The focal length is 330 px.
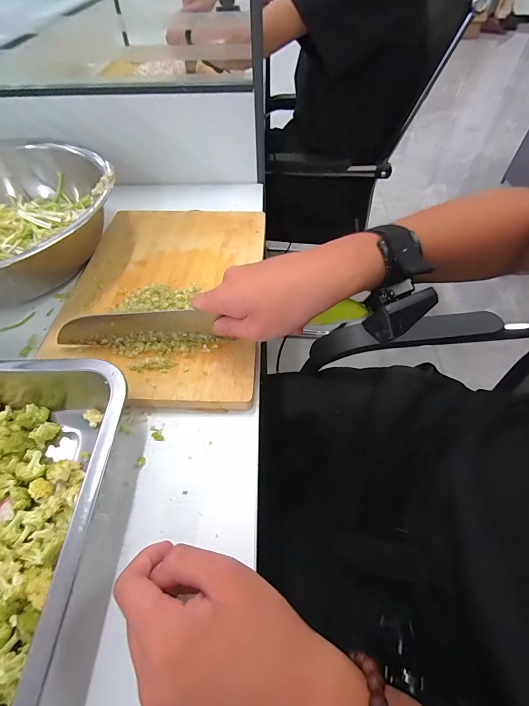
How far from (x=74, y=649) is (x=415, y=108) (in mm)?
1069

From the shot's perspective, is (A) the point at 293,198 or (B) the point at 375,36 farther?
(A) the point at 293,198

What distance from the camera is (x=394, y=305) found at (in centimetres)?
28.3

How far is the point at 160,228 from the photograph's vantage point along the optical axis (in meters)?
0.462

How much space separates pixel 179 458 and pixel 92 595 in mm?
106

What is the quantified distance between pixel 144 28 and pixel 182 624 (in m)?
2.140

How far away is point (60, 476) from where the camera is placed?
0.262 meters

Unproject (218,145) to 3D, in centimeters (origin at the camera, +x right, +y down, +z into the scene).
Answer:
(-7.4, -33.1, 53.0)

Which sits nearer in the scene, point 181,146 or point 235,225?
point 235,225

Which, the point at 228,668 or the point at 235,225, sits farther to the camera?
the point at 235,225

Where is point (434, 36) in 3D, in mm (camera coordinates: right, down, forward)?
(333, -620, 650)

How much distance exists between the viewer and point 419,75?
0.702 meters

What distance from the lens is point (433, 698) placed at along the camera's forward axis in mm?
206

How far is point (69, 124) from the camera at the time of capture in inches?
19.54

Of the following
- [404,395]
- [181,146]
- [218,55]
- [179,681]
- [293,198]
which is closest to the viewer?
[179,681]

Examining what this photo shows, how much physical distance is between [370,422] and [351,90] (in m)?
0.753

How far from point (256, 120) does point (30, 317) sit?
0.420 m

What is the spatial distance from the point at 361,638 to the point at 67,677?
0.863 feet

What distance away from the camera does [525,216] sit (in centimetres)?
29.1

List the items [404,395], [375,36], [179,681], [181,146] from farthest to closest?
[375,36] → [181,146] → [404,395] → [179,681]

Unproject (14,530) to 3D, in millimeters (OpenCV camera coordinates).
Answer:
(-182, 129, 242)

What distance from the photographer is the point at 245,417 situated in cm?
30.8

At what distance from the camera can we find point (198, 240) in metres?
0.448
